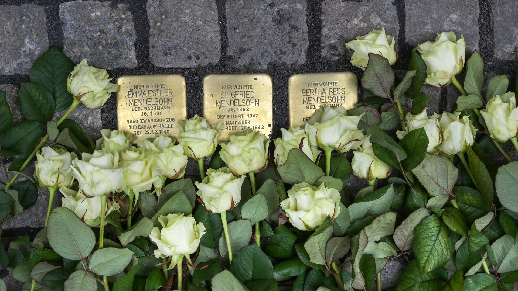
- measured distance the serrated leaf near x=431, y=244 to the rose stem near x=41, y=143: 21.6in.
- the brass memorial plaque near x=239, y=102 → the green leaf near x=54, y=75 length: 10.3in.
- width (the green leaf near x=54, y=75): 2.5in.
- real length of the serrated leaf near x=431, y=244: 2.9in.
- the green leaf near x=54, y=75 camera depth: 26.2in.
